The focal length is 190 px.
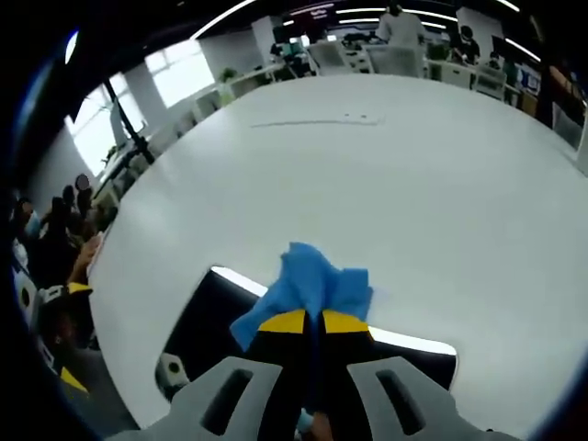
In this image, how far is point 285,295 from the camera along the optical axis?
4.73 inches

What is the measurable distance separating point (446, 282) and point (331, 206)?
0.132 metres

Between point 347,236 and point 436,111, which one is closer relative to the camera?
point 347,236

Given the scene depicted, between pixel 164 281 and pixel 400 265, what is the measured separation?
25.4 cm

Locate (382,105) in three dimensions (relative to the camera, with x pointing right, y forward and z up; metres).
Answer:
(0.173, 0.347, 0.267)

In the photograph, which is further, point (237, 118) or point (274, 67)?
point (274, 67)

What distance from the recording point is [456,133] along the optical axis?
236mm

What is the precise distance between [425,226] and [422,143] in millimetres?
157

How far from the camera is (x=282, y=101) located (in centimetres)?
51.0

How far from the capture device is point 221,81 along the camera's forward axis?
9.128 ft

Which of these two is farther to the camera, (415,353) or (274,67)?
(274,67)

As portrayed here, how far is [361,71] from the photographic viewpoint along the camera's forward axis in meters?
1.438

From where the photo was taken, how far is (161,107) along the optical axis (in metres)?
2.868

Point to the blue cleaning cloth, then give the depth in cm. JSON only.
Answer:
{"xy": [312, 280], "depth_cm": 11.7}

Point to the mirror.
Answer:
[197,322]

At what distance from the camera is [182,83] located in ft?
9.748

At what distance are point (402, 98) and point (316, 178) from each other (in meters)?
0.377

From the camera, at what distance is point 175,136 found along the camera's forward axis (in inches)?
135.42

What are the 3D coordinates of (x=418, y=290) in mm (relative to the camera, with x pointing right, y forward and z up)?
(86, 124, -50)
